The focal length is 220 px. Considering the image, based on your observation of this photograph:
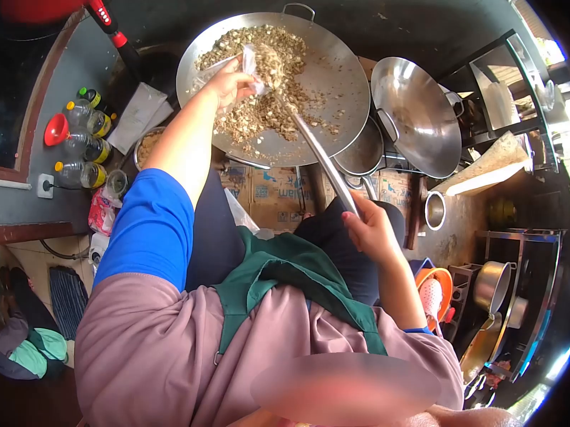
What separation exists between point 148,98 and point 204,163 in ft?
2.29

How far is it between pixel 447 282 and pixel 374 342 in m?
1.03

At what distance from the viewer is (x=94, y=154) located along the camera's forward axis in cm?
57.6

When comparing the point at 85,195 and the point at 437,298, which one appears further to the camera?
the point at 437,298

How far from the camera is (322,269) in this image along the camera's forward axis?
487mm

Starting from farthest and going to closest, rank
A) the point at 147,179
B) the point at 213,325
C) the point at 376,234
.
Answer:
the point at 376,234
the point at 147,179
the point at 213,325

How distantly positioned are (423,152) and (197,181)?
978 mm

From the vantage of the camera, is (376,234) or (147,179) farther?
(376,234)

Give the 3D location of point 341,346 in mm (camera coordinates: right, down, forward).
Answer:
(58, 128, 181)

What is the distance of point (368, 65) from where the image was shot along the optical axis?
3.081ft

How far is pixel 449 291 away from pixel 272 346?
117.2 centimetres

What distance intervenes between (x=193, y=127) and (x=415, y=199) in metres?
1.07

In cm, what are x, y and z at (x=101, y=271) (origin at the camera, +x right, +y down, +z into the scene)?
(-17.5, 5.8, 15.1)

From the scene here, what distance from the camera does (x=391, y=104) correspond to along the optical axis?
2.534 ft

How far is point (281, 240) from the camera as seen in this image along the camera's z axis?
75.6 cm

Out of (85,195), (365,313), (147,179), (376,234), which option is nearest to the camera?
(147,179)

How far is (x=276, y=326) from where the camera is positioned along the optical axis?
195mm

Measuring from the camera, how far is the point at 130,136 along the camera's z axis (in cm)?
68.9

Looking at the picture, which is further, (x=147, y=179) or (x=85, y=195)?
(x=85, y=195)

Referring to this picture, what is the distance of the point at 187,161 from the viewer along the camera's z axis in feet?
0.98

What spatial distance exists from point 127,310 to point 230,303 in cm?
11.4

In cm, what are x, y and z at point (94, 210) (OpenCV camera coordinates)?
(-73.6, -0.9, 62.1)

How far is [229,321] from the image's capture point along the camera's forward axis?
19.2 cm
